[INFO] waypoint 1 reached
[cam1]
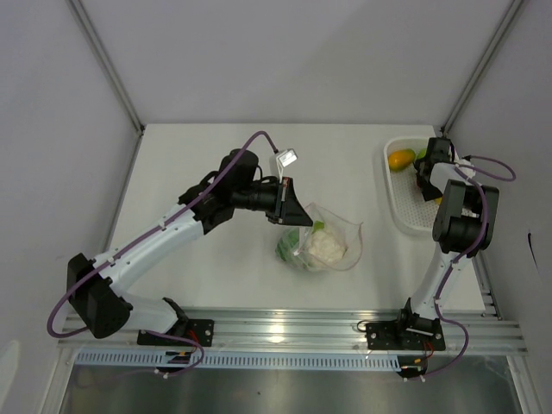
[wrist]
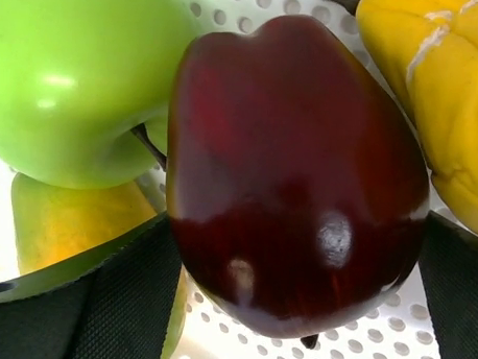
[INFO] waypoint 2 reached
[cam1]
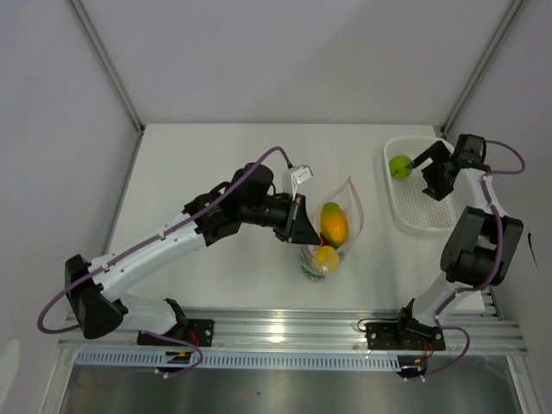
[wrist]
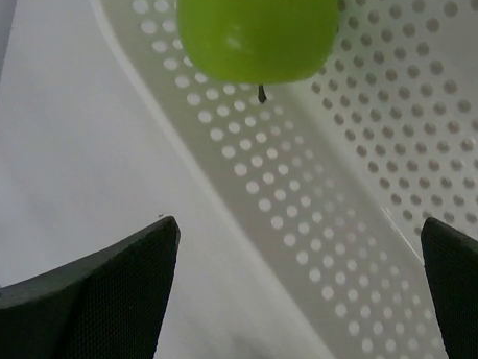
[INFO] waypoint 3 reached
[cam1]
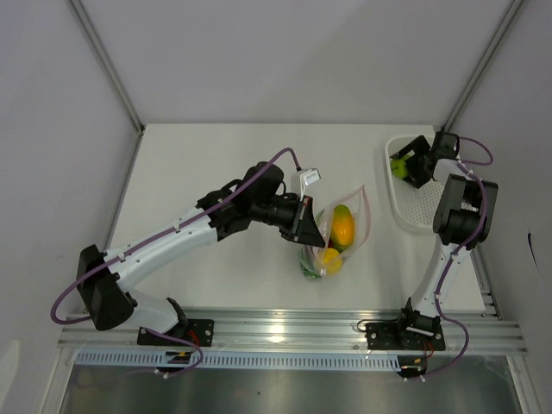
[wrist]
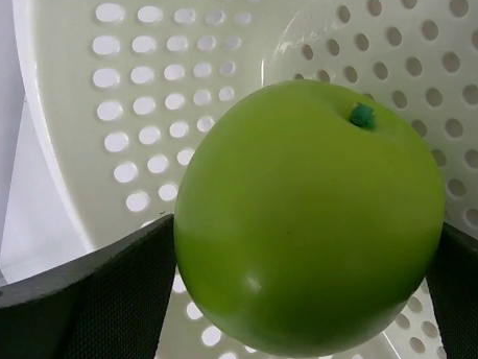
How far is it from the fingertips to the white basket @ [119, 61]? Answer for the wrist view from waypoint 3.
About 0.087 meters
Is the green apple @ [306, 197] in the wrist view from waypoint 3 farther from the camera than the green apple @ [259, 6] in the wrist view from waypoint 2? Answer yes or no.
No
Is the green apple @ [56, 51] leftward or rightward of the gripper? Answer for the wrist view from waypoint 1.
Left
